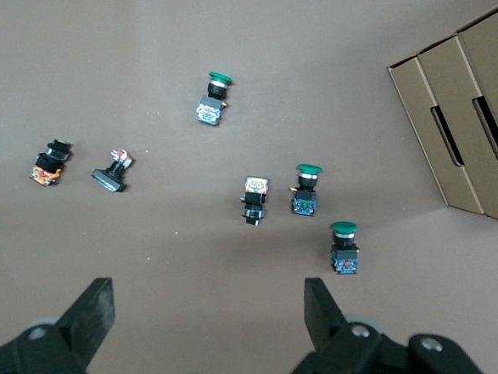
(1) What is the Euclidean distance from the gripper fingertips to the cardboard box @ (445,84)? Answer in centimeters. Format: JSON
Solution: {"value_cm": 39.6}
